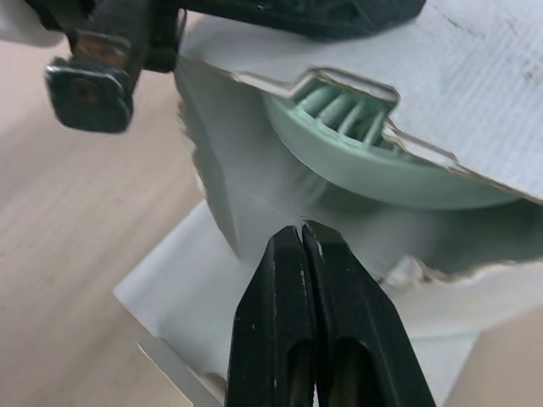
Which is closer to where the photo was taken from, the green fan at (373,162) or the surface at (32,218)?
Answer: green fan at (373,162)
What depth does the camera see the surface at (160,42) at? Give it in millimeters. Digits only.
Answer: 101
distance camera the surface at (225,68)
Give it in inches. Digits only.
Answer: 4.1
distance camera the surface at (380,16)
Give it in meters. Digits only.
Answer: 0.104
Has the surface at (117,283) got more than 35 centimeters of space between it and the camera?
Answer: no
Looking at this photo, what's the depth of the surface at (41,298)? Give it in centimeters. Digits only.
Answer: 17.5
